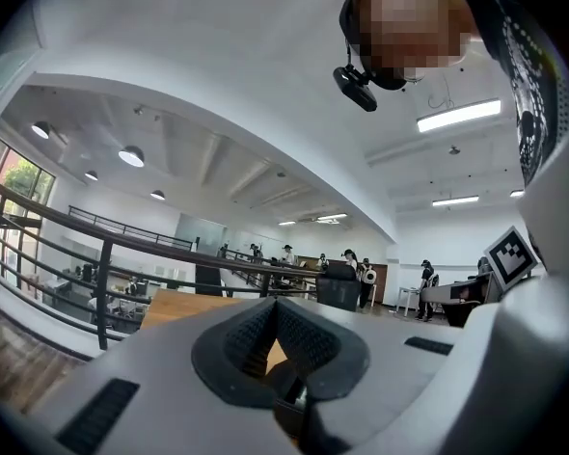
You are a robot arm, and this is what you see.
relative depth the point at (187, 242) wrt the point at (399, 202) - 107 cm
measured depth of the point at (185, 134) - 301 cm
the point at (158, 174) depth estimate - 436 cm
